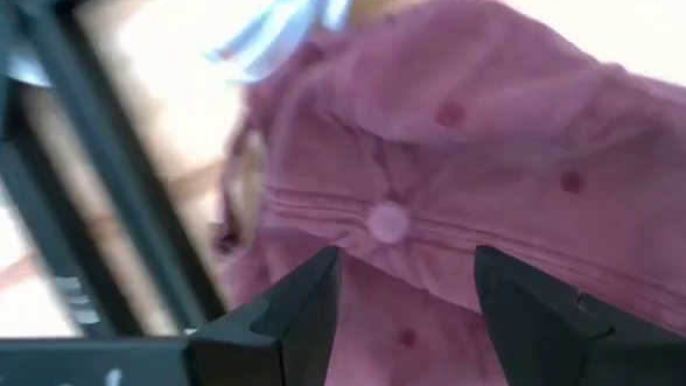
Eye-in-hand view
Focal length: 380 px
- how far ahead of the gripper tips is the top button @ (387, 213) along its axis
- That'd be 0.039 meters.
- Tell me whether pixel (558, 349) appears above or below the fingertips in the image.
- Pixel (558, 349) appears below the fingertips in the image.
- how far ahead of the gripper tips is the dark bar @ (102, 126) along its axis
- That'd be 0.081 meters.
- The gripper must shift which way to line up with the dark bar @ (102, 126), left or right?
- From what I can see, left.
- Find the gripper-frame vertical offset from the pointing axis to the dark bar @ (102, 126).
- You'd move 0.027 meters up.
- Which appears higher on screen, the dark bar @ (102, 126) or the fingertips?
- In the frame, the dark bar @ (102, 126) appears higher than the fingertips.
